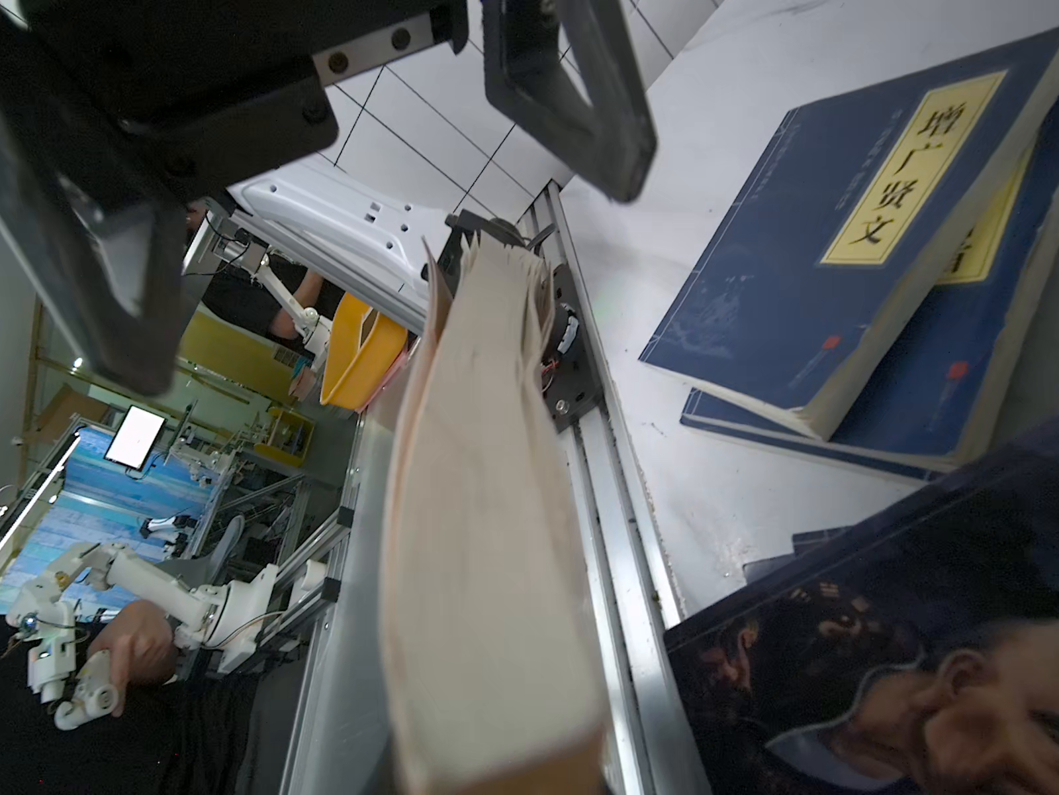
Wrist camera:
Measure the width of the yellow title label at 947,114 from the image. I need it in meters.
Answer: 0.028 m.
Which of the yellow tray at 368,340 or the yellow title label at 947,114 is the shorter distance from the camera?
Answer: The yellow title label.
